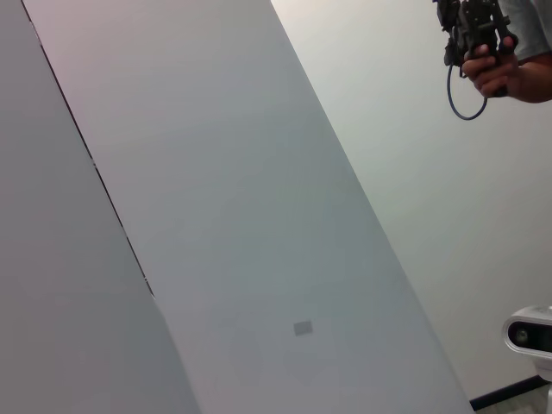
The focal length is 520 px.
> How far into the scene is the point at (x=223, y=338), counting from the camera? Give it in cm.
91.2
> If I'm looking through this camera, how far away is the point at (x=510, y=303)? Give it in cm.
211.0
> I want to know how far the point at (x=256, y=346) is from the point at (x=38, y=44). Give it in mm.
661
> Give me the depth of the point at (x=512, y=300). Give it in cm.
210.8
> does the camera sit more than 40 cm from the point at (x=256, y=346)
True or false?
True
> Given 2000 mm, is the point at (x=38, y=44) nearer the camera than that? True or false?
True
